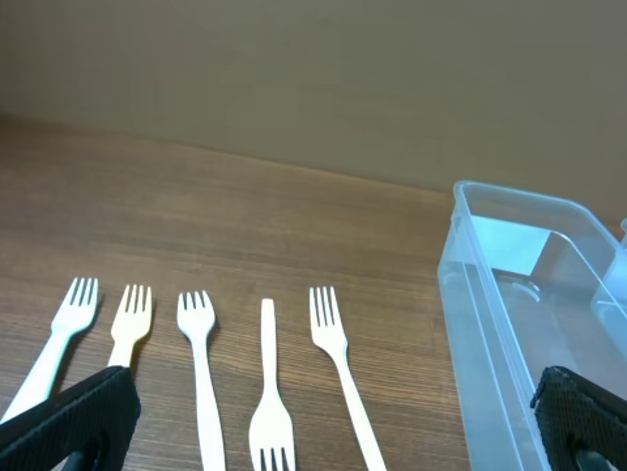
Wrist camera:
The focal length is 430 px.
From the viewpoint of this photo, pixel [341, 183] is 593 mm away.
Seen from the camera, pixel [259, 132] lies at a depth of 616 mm.
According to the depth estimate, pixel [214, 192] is 523 mm from the camera.
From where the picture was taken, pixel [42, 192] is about 476 mm away.
